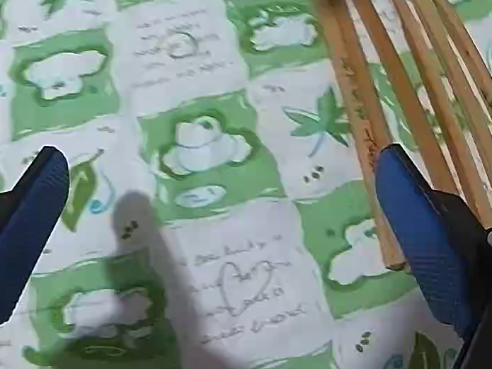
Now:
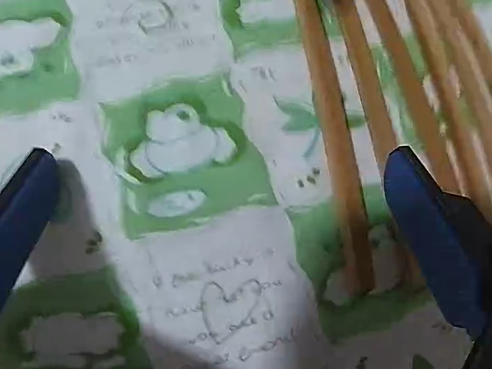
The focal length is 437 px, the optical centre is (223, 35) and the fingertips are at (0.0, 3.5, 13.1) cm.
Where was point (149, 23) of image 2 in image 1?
[178, 52]
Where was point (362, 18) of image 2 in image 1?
[361, 40]
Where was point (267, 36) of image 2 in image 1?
[278, 59]
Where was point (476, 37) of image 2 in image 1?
[469, 50]
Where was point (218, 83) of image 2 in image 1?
[236, 98]
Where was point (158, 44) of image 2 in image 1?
[186, 68]
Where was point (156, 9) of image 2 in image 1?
[183, 40]
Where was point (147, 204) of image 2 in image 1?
[175, 197]
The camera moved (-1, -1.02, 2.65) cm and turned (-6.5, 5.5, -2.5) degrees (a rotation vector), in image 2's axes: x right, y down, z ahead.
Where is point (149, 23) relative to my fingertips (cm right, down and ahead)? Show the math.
Same point in image 1: (178, 52)
Lens distortion: small
Corrected for the turn = (178, 52) rotated by (6.5, -5.5, 2.5) degrees = (135, -1)
Shift in y = -1 − 23 = -24 px
Pixels from centre = -1 − 35 = -36 px
Depth = (focal length × move down − pixels from centre × move ahead) / shift = (437 × (-1.02) − (-36) × 2.65) / (-24) = (-445.74 − (-95.4)) / (-24) = -350.34 / (-24) = 14.6 cm
Right of the camera = (x − centre x) × depth / focal length = (149 − 223) × 14.6 / 437 = -2.5 cm
Down from the camera = (y − centre y) × depth / focal length = (23 − 35) × 14.6 / 437 = -0.4 cm
Offset = (right, down, depth) − fingertips = (-2.5, -0.4, 14.6) − (0.0, 3.5, 13.1) = (-2.5, -3.9, 1.5) cm
Would closing now pinch that exact spot? no
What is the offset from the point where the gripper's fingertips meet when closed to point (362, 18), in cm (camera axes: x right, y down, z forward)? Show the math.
Same point in image 1: (361, 40)
Lens distortion: small
Corrected for the turn = (361, 40) rotated by (6.5, -5.5, 2.5) degrees = (317, -4)
Shift in x = 317 − 362 = -45 px
Pixels from centre = 317 − 223 = 94 px
Depth = (focal length × move right − pixels from centre × move ahead) / shift = (437 × (-1) − 94 × 2.65) / (-45) = (-437 − 249.1) / (-45) = -686.1 / (-45) = 15.2 cm
Right of the camera ≈ 5.0 cm
Down from the camera ≈ -0.6 cm
Offset = (right, down, depth) − fingertips = (5.0, -0.6, 15.2) − (0.0, 3.5, 13.1) = (5.0, -4.1, 2.1) cm
Would closing now pinch that exact spot? no
